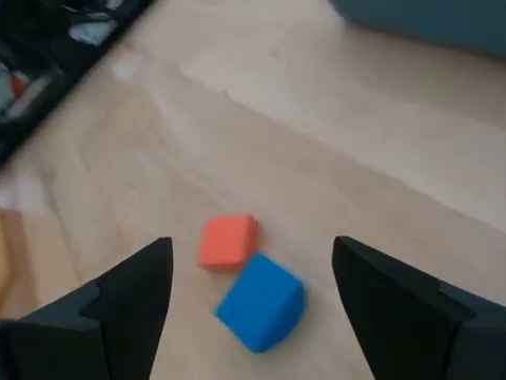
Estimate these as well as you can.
**Question:** Give the straight-line distance between the block at <260, 309> and the tool tip.
**Answer:** 58 mm away.

